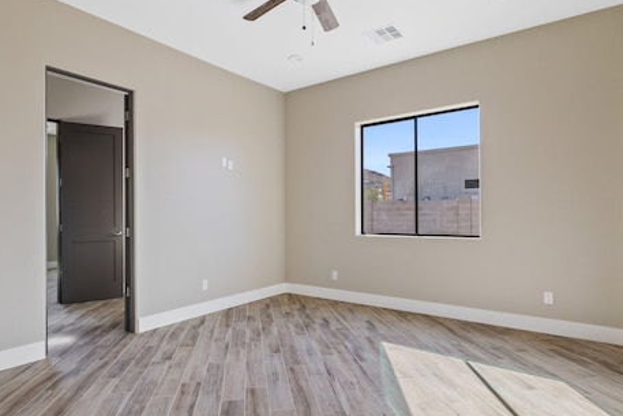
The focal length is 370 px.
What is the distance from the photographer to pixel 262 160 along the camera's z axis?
5.59 metres

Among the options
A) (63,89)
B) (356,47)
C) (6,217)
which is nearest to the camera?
(6,217)

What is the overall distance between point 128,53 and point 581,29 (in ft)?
14.7

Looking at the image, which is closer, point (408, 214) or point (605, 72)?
point (605, 72)

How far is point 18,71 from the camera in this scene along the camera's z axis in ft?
9.99

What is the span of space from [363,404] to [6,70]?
3.74 m

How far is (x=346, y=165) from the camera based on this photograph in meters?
5.35

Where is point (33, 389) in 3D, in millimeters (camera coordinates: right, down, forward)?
(-1963, 1279, 2510)

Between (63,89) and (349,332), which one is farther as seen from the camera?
(63,89)

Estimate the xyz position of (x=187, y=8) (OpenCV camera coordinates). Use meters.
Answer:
(-1.17, -1.86, 3.51)

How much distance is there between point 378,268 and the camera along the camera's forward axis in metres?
5.01

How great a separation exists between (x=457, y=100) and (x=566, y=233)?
6.01 feet

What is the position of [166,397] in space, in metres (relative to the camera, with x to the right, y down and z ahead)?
(-0.97, 1.27, 2.43)

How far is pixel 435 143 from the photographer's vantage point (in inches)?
188

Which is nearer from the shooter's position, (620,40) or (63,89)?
(620,40)

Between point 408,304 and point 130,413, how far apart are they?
3.42 meters

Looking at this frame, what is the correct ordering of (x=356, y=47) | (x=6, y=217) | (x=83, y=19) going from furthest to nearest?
1. (x=356, y=47)
2. (x=83, y=19)
3. (x=6, y=217)

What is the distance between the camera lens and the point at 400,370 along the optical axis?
291 centimetres

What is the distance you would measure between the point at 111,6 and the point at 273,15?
4.92 ft

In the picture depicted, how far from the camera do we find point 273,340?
142 inches

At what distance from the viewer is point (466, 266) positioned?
171 inches

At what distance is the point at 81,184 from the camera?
5220 millimetres

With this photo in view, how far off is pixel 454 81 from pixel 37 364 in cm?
503
